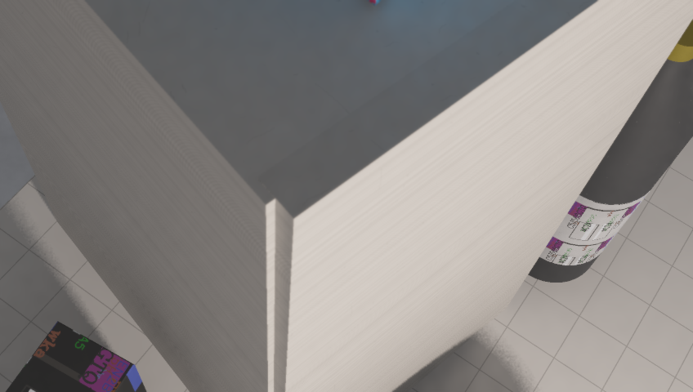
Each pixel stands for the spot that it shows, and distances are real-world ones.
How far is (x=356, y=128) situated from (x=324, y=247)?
4.7 centimetres

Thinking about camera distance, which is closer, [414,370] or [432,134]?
[432,134]

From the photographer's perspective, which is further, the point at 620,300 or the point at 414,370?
the point at 620,300

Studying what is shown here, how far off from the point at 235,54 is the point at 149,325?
1.473 feet

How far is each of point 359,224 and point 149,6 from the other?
10.4 centimetres

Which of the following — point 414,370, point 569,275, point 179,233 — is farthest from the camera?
point 569,275

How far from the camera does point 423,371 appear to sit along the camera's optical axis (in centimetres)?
74.1

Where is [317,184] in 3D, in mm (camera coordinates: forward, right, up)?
(279, -9, 4)

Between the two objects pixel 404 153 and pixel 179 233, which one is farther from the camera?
pixel 179 233

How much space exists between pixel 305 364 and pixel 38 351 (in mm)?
254

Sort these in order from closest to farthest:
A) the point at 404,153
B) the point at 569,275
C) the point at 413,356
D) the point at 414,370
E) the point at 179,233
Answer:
the point at 404,153 → the point at 179,233 → the point at 413,356 → the point at 414,370 → the point at 569,275

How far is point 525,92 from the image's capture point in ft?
1.13

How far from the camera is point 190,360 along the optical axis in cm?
63.2

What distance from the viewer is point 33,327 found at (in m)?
0.77

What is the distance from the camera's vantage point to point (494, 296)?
0.70 meters

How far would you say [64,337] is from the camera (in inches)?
23.87

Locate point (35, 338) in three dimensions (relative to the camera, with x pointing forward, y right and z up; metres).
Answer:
(0.762, -0.259, -0.119)

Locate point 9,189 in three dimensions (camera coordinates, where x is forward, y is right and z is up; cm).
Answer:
(177.1, -65.2, 1.2)

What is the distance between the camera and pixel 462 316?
0.66 meters

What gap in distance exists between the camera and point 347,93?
29.6cm

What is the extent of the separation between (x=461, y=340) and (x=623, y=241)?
0.20 meters

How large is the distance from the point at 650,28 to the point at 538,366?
43.8cm

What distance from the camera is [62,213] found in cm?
73.9
